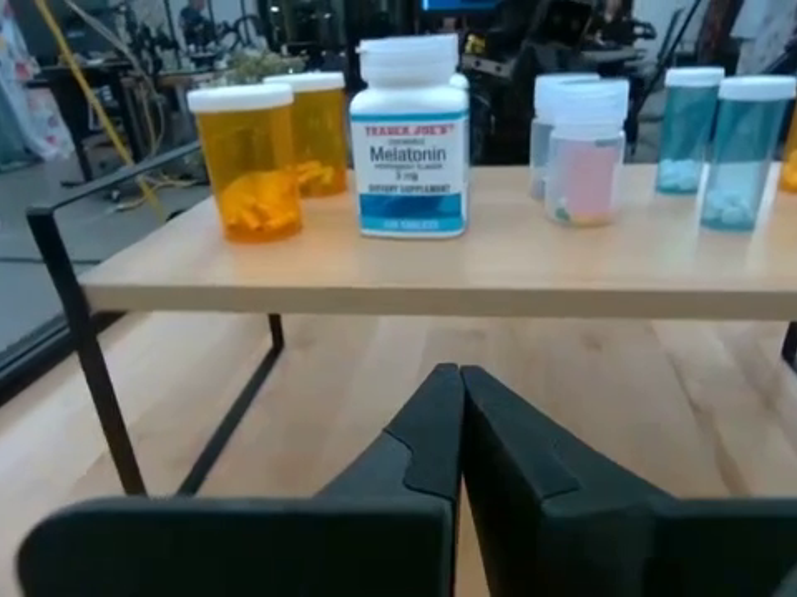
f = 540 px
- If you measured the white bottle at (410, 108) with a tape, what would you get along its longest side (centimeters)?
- ~8.2cm.
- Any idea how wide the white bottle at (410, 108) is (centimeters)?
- ~4.9cm.
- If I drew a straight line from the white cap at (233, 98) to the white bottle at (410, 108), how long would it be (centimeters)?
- ~7.4cm.
